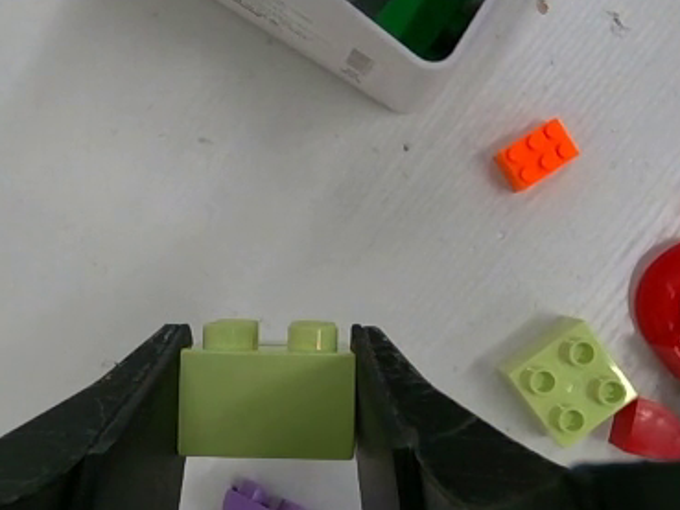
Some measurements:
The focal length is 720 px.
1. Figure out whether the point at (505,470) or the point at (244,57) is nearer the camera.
Closer: the point at (505,470)
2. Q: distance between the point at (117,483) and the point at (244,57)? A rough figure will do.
roughly 0.20 meters
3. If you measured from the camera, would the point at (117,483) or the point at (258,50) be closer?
That's the point at (117,483).
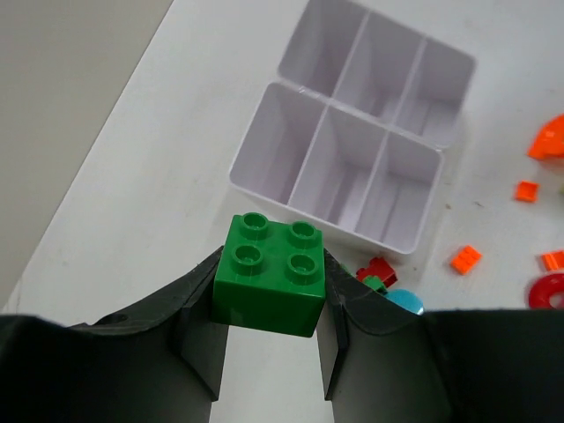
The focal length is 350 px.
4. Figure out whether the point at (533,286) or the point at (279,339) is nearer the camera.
Closer: the point at (533,286)
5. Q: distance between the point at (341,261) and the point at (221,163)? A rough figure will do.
roughly 0.20 meters
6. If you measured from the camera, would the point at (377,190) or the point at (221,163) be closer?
That's the point at (377,190).
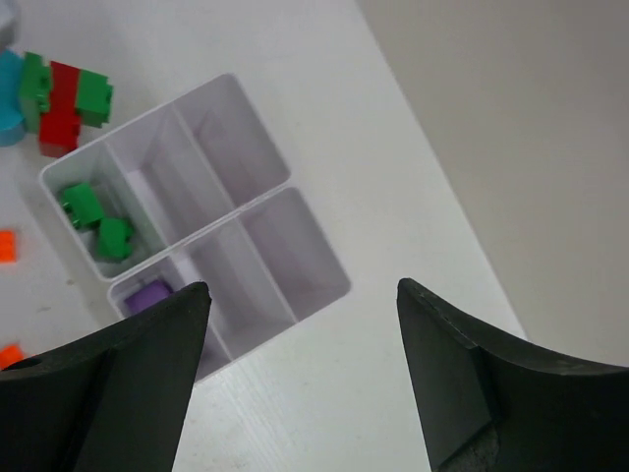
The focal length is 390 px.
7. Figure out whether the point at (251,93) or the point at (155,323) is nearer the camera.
Closer: the point at (155,323)
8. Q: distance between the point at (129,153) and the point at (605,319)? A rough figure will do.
roughly 0.57 meters
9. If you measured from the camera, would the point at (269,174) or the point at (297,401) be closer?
That's the point at (269,174).
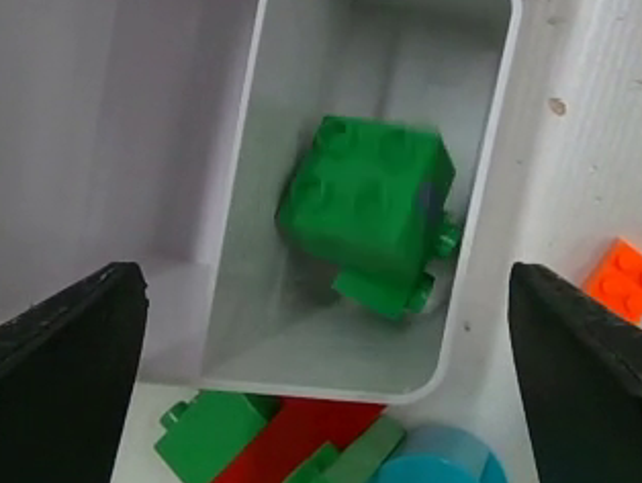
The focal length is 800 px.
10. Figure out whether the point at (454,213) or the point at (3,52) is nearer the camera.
Closer: the point at (3,52)
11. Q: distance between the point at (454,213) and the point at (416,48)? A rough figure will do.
roughly 0.05 meters
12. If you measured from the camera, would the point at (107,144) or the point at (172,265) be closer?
That's the point at (107,144).
